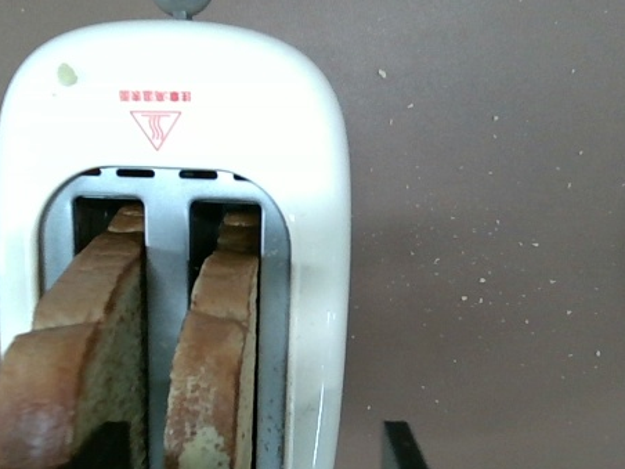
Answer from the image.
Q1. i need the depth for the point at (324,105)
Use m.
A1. Estimated at 0.185 meters.

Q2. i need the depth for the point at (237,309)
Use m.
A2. Estimated at 0.153 meters.

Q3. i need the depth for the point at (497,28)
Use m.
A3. Estimated at 0.333 meters.

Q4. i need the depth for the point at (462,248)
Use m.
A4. Estimated at 0.354 meters.

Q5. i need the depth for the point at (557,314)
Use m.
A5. Estimated at 0.362 meters.

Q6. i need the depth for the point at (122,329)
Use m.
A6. Estimated at 0.159 meters.

